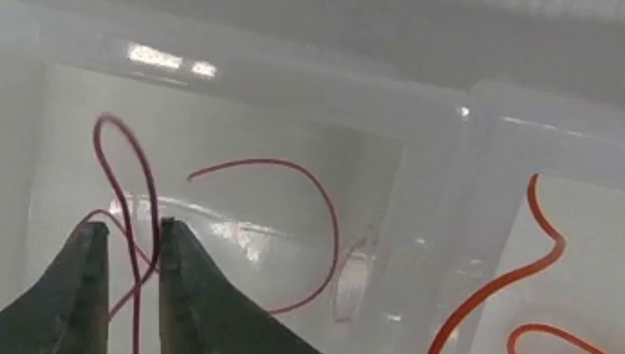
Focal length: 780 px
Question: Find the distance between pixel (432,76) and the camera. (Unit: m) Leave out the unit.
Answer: 0.218

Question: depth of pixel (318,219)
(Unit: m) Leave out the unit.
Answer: 0.231

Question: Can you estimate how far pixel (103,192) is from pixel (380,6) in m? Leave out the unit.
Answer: 0.098

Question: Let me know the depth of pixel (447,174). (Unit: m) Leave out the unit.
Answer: 0.147

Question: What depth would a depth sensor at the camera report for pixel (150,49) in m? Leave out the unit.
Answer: 0.148

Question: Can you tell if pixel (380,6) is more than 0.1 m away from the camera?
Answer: Yes

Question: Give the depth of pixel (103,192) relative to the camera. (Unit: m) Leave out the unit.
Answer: 0.235

